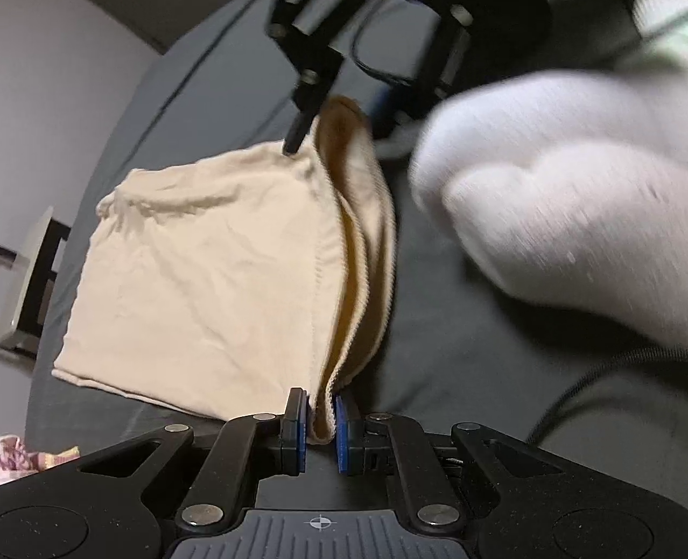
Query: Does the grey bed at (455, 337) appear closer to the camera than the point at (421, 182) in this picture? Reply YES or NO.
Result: NO
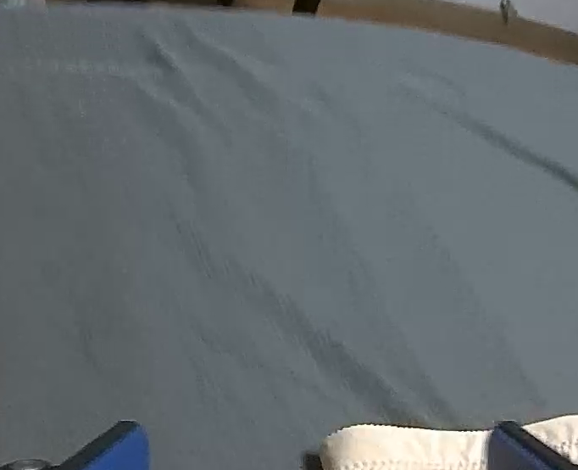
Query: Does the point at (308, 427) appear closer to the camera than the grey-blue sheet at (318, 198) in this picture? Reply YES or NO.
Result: YES
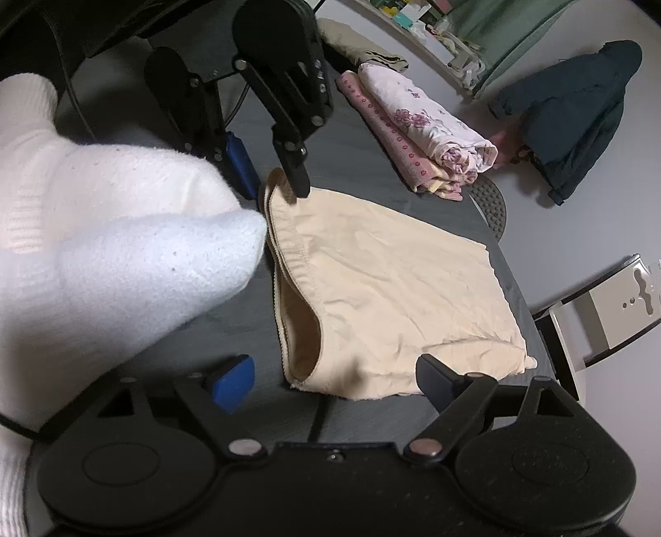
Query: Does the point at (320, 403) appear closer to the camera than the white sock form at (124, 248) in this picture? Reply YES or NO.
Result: NO
